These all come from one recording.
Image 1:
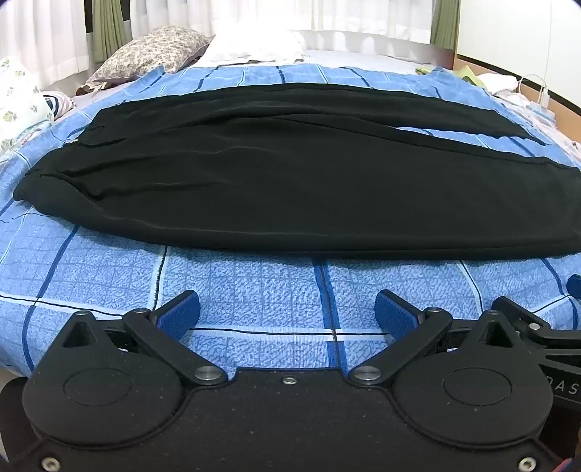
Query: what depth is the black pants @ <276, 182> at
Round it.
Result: Roughly 0.24 m.
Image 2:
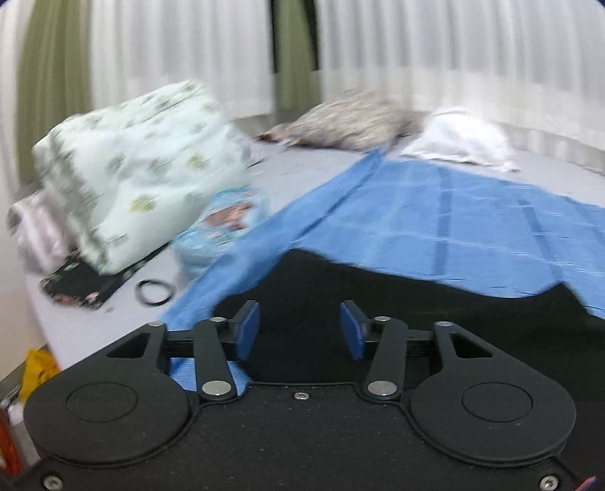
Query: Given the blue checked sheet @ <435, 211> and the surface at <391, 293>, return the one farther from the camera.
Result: The blue checked sheet @ <435, 211>.
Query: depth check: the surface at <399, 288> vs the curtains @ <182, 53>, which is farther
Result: The curtains @ <182, 53>.
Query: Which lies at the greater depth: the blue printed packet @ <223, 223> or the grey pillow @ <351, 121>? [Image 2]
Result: The grey pillow.
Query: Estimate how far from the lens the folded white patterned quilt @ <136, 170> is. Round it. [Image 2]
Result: Roughly 0.44 m.
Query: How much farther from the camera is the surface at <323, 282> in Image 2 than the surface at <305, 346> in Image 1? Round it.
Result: 0.17 m.
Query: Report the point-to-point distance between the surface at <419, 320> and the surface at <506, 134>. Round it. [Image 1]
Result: Roughly 0.54 m.
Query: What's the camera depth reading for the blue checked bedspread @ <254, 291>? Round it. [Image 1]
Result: Roughly 0.16 m.
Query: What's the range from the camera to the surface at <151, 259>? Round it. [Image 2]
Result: Roughly 0.43 m.
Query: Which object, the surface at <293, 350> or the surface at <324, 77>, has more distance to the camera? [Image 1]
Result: The surface at <324, 77>.
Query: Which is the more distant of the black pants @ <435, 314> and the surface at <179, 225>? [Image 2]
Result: The surface at <179, 225>.
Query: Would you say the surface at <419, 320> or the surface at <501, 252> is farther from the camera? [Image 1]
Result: The surface at <501, 252>.
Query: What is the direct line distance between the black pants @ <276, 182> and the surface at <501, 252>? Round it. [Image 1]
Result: Roughly 0.20 m.
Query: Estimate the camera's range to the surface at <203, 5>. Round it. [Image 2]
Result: Roughly 0.96 m.
